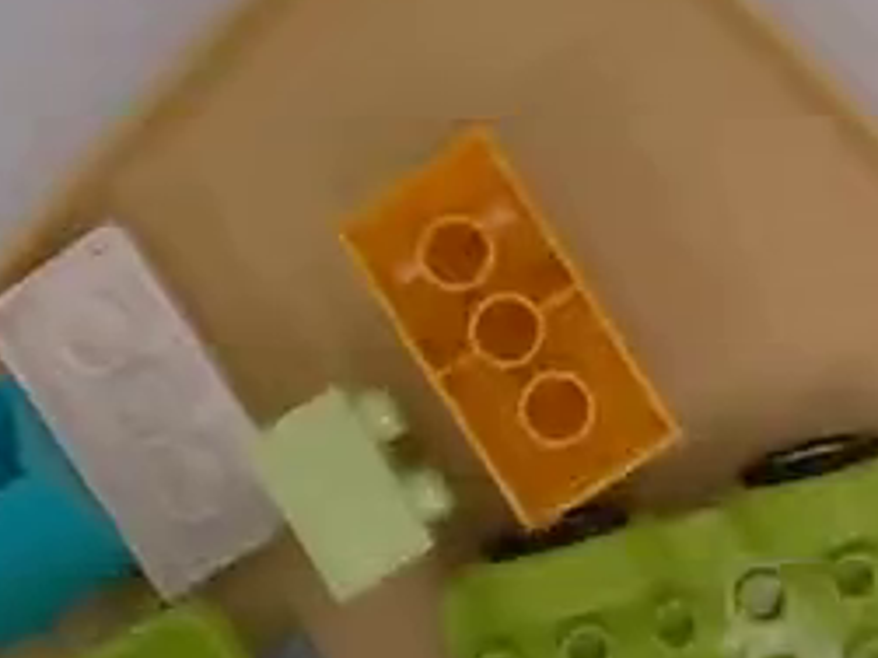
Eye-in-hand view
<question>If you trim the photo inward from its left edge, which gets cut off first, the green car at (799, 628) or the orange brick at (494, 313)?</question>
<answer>The orange brick</answer>
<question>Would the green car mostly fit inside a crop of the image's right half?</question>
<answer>Yes</answer>
